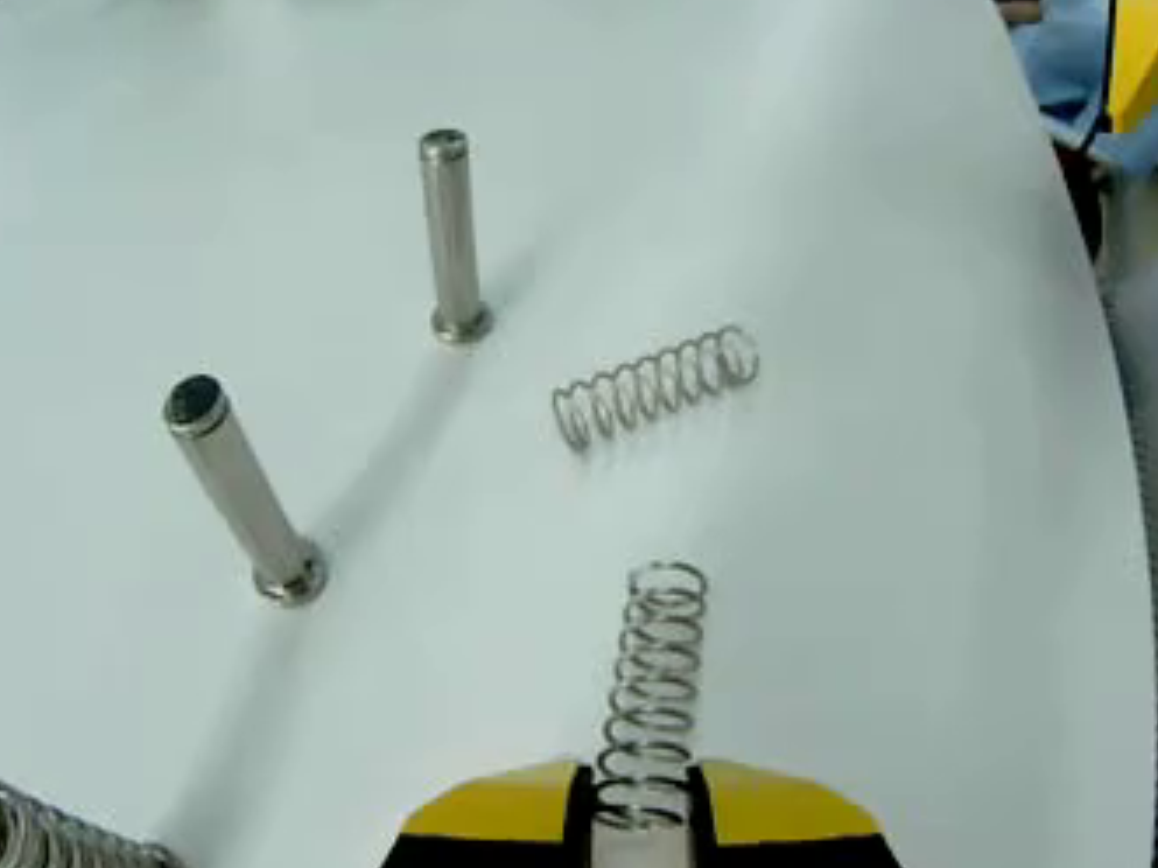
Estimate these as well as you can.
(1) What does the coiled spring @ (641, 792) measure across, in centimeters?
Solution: approx. 1.7cm
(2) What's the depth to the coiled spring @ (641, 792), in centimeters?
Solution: approx. 12.5cm
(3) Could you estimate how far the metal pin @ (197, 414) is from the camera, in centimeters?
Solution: approx. 10.3cm
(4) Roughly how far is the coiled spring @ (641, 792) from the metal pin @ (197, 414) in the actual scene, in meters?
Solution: approx. 0.101m
